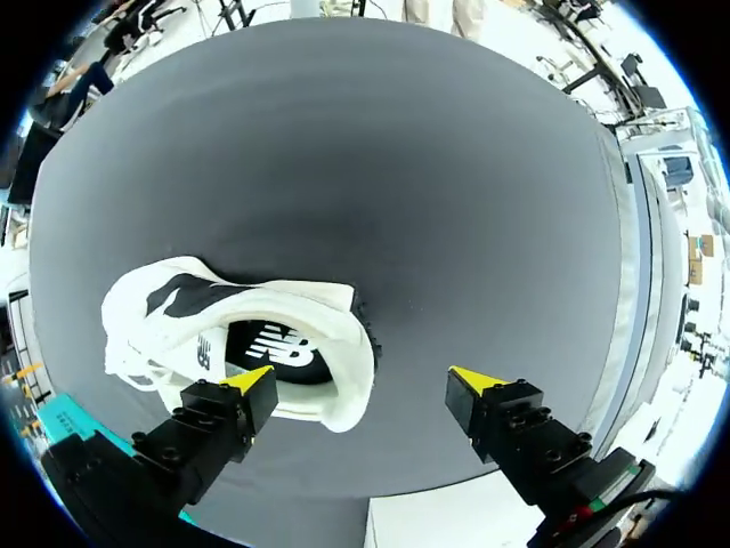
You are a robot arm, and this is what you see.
Q1. Estimate the camera's range to the spot at pixel (184,172). (Unit: m) Roughly is fine.
A1. Approx. 0.18 m.

Q2. Under 0.31 m from the camera, the table near (341,137)? (yes/no)
A2. Yes.

Q3. Estimate, in the real 3D scene, the distance from the spot at pixel (326,231) to the table near (341,137). (Unit: m) Roughly is fine.
A3. Approx. 0.09 m.

Q4. Distance of the spot at pixel (551,380) from the lens (m)? Roughly is fine.
A4. Approx. 0.25 m.

Q5. please estimate depth for the spot at pixel (326,231)
(Unit: m) Roughly is fine.
A5. Approx. 0.21 m.

Q6. What's the camera depth reading for the spot at pixel (262,434) (m)? Roughly is fine.
A6. Approx. 0.22 m.

Q7. What's the camera depth reading for the spot at pixel (499,234) (m)? Roughly is fine.
A7. Approx. 0.22 m.

